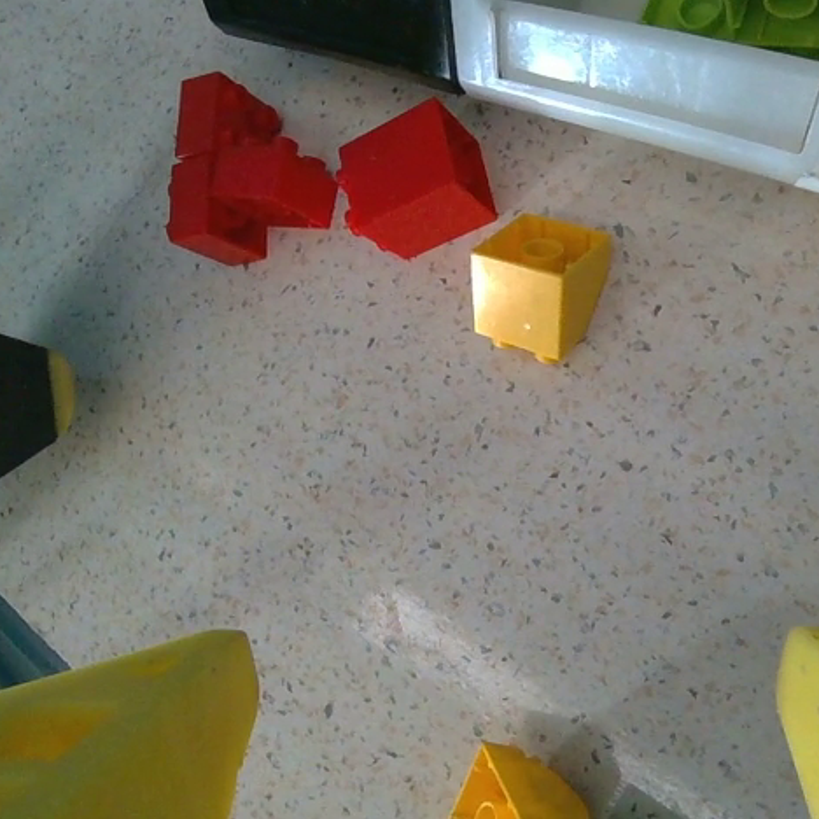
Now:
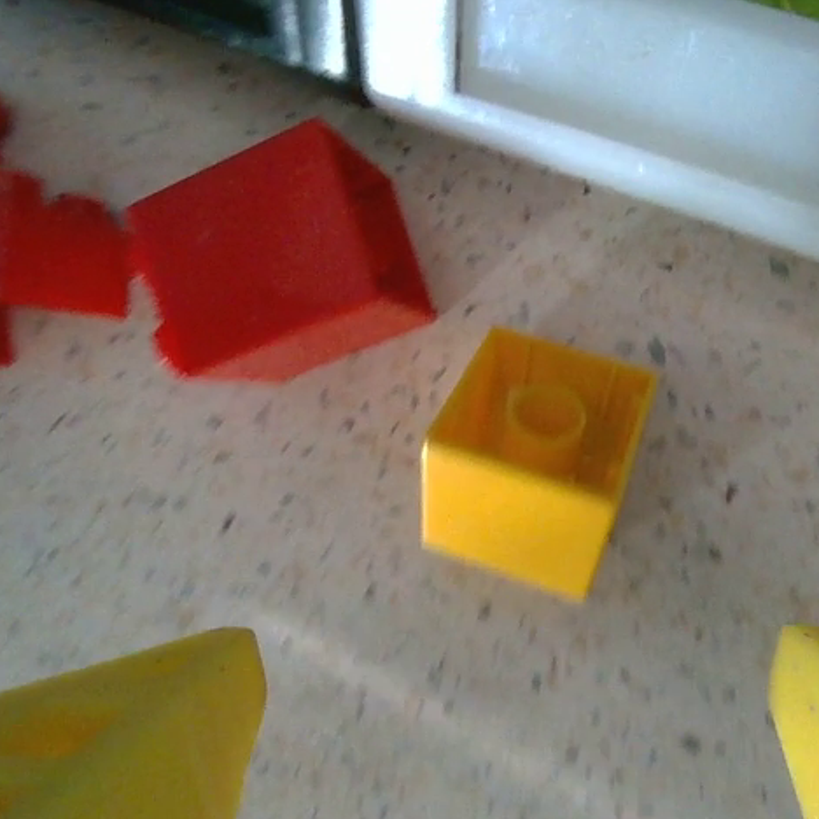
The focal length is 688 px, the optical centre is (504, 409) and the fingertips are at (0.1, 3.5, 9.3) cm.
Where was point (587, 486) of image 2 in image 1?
[555, 272]
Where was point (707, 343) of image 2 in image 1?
[648, 224]
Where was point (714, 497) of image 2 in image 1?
[647, 313]
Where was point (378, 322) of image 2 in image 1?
[462, 213]
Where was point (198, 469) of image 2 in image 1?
[358, 312]
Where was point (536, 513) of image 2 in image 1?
[528, 292]
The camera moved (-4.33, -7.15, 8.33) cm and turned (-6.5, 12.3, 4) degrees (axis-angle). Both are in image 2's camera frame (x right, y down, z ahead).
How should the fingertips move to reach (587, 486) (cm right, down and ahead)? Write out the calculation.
Match in image 1: (555, 272)
Lens distortion: small
With the camera's turn undone = (555, 272) rotated by (6.5, -12.3, -4) degrees = (393, 189)
Parallax in y = 189 - 486 = -297 px
Pixels from centre = 189 - 409 = -220 px
Depth = (focal length * move down - pixels from centre * move ahead) / parallax = (688 * (-7.15) - (-220) * 8.33) / (-297) = (-4919.2 - (-1832.6)) / (-297) = -3086.6 / (-297) = 10.4 cm
Right of the camera = (x - centre x) * depth / focal length = (587 - 504) * 10.4 / 688 = 1.3 cm
Down from the camera = (y - centre y) * depth / focal length = (486 - 409) * 10.4 / 688 = 1.2 cm
Offset = (right, down, depth) - fingertips = (1.3, 1.2, 10.4) - (0.1, 3.5, 9.3) = (1.2, -2.3, 1.1) cm
Would the fingertips close on that exact spot? no
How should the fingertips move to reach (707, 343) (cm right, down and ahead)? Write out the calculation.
Match in image 1: (648, 224)
Lens distortion: small
With the camera's turn undone = (648, 224) rotated by (6.5, -12.3, -4) degrees = (485, 137)
Parallax in x = 485 - 707 = -222 px
Pixels from centre = 485 - 504 = -19 px
Depth = (focal length * move right - pixels from centre * move ahead) / parallax = (688 * (-4.33) - (-19) * 8.33) / (-222) = (-2979.04 - (-158.27)) / (-222) = -2820.77 / (-222) = 12.7 cm
Right of the camera = (x - centre x) * depth / focal length = (707 - 504) * 12.7 / 688 = 3.7 cm
Down from the camera = (y - centre y) * depth / focal length = (343 - 409) * 12.7 / 688 = -1.2 cm
Offset = (right, down, depth) - fingertips = (3.7, -1.2, 12.7) - (0.1, 3.5, 9.3) = (3.6, -4.7, 3.4) cm
Would the fingertips close on that exact spot? no
